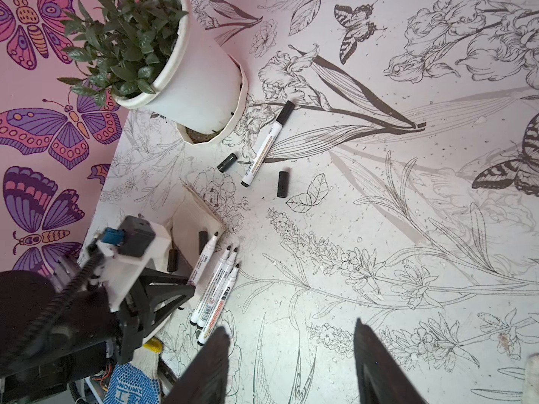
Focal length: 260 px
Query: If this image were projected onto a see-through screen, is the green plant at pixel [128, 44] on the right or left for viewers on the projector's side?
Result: left
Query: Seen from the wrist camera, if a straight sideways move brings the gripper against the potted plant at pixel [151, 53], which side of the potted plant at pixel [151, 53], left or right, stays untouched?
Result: left
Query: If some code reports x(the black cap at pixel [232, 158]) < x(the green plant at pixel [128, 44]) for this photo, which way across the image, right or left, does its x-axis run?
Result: left
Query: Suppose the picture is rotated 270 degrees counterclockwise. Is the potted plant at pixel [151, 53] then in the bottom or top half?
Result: top
